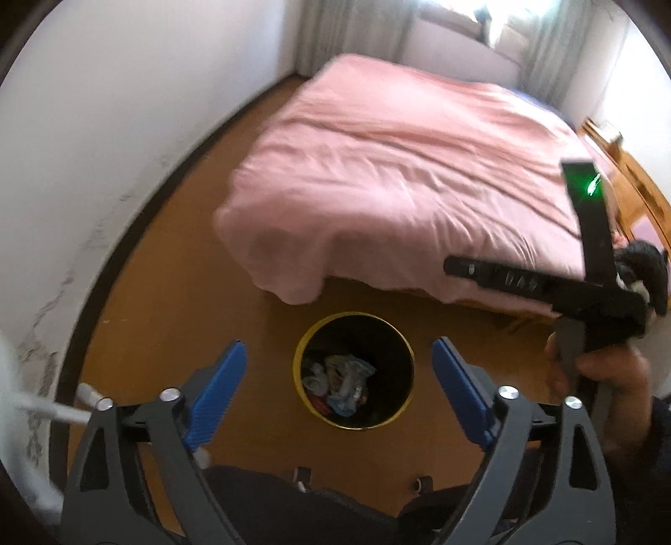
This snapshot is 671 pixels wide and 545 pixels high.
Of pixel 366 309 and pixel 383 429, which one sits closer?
pixel 383 429

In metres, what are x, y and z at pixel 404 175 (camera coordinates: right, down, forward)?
(0.161, -0.230, 0.568)

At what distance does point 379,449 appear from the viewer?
0.589 m

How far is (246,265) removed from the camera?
51.0 cm

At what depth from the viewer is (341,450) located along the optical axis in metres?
0.576

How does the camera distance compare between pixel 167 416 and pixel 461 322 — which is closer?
pixel 167 416

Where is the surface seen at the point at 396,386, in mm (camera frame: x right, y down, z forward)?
(136, 259, 540)

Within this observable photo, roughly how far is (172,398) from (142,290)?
0.881 meters

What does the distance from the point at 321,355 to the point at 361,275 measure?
0.933 ft

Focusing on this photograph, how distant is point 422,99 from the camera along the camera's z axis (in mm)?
1053

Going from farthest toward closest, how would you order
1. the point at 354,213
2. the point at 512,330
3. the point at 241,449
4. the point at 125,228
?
the point at 512,330 → the point at 125,228 → the point at 241,449 → the point at 354,213

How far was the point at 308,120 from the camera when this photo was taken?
62.6 centimetres

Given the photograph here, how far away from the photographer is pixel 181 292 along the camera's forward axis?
74.7 centimetres

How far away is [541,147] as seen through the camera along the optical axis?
3.746 feet

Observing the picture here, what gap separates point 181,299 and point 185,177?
26.72 inches

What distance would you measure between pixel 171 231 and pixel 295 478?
0.961m

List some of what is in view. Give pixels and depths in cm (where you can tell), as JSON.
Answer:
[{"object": "wooden floor", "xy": [176, 302], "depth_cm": 72.4}, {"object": "bed", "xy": [403, 176], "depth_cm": 56.6}, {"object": "trash", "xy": [342, 380], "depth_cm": 63.7}, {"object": "black round bin", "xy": [403, 348], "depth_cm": 52.3}, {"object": "white wall", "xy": [105, 118]}]

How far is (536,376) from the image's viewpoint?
77.2 cm
